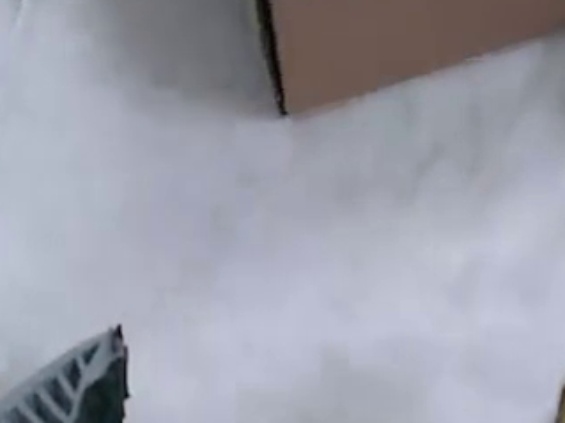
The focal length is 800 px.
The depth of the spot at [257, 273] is 0.165 m.
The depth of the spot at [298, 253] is 0.166 m.
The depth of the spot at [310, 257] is 0.165 m.
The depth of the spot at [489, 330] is 0.158 m.
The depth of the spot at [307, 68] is 0.157 m.
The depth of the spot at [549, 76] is 0.174 m.
